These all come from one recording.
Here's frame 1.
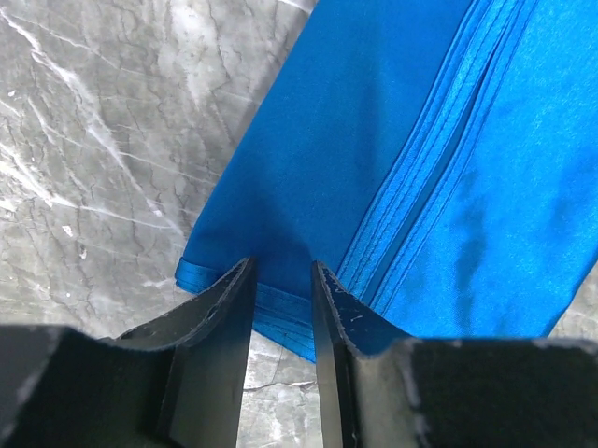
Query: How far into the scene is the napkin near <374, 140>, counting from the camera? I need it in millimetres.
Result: 155mm.
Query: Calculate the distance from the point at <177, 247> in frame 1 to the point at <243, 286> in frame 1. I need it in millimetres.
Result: 54mm.
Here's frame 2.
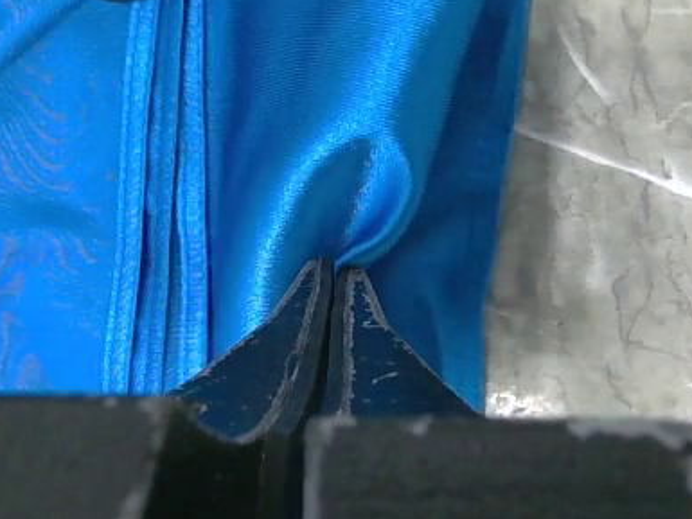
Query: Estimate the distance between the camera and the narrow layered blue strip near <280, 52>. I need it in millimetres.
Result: 170mm.
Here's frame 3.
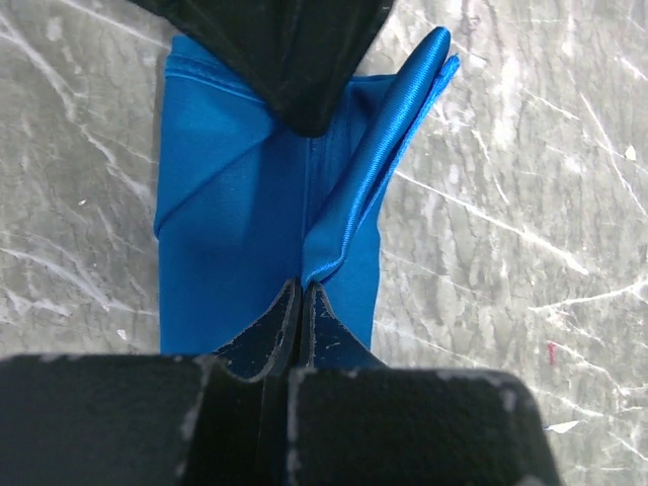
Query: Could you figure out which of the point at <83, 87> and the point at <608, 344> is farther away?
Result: The point at <608, 344>.
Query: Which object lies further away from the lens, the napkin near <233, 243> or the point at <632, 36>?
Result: The point at <632, 36>.
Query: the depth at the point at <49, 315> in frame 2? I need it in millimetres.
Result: 208mm.
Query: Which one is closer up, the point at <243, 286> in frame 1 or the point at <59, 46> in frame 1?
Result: The point at <243, 286> in frame 1.
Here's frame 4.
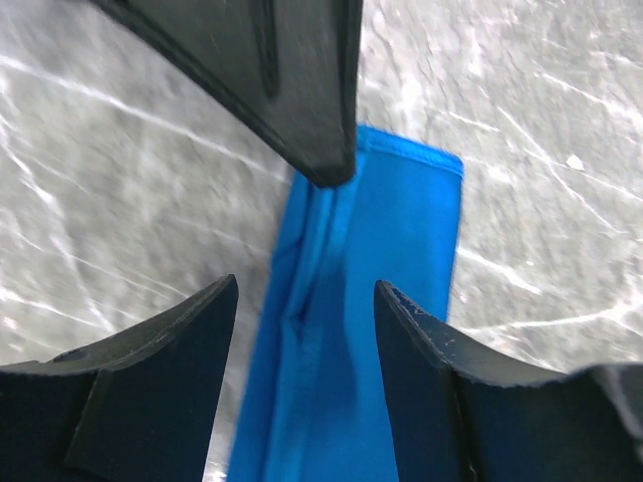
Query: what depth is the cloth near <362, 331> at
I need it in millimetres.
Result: 183mm.
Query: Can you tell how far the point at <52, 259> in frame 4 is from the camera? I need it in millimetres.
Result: 185mm.
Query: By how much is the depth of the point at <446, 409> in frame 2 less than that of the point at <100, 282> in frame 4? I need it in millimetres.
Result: 108mm.
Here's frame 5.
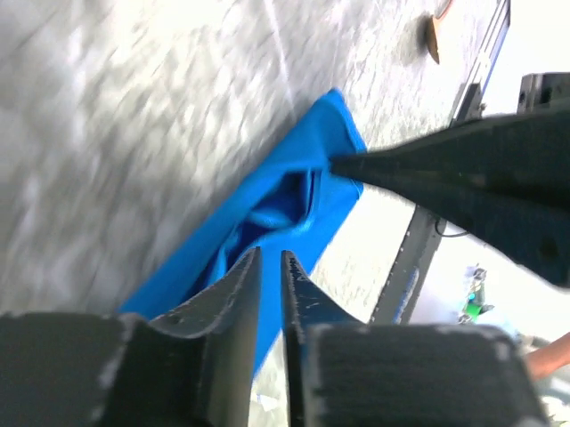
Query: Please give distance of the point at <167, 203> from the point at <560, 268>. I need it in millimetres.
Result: 136mm.
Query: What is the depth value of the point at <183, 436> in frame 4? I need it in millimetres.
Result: 97mm.
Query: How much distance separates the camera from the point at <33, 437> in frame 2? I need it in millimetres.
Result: 34mm.
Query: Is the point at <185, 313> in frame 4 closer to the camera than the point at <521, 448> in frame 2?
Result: No.
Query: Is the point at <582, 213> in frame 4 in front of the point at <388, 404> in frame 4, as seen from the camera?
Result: No.
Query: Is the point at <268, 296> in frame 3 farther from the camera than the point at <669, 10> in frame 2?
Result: Yes.
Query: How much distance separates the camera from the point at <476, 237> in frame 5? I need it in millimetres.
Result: 121mm.
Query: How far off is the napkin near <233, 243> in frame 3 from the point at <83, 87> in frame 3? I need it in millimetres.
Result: 84mm.
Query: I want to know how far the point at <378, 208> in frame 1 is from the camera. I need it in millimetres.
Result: 159mm.
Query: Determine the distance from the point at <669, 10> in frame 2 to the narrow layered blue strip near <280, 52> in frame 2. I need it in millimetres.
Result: 88mm.
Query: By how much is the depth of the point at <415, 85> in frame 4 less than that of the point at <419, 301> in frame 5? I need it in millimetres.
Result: 253mm.
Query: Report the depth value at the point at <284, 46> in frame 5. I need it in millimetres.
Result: 183mm.
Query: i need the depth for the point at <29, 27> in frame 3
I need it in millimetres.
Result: 147mm.
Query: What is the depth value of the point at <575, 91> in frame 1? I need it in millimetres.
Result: 160mm.
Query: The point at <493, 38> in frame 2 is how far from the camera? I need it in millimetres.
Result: 149mm.
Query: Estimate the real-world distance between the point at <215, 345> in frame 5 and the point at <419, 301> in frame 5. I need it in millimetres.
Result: 471mm.
